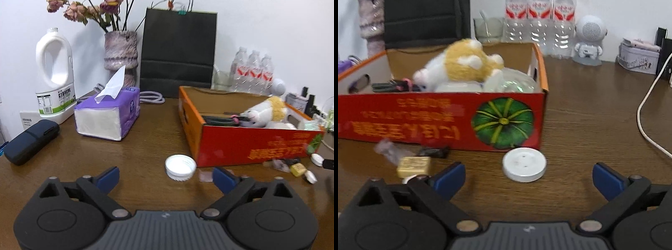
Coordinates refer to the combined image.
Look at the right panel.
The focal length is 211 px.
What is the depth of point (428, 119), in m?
0.19
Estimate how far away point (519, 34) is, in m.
0.54
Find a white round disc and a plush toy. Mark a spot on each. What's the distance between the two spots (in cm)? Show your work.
White round disc: at (524, 164), depth: about 19.2 cm
Plush toy: at (464, 65), depth: about 25.5 cm
Gap across the image: about 13.5 cm
Depth gap = 25.5 - 19.2 = 6.3 cm
Distance = sqrt(gap across the image^2 + depth gap^2) = sqrt(13.5^2 + 6.3^2) = 14.9 cm
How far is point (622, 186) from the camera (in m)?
0.10
